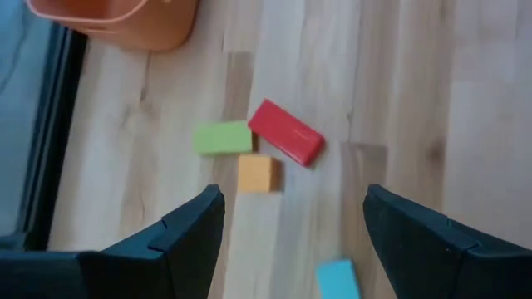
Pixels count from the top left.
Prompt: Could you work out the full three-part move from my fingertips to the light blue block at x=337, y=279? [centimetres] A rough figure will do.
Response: Right: 4 centimeters, down: 12 centimeters, forward: 7 centimeters

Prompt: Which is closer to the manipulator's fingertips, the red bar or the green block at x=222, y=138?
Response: The red bar

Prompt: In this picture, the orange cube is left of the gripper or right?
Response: Left

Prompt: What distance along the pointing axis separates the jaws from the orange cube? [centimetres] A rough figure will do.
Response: 12 centimeters

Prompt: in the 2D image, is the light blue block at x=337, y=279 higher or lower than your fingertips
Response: Lower

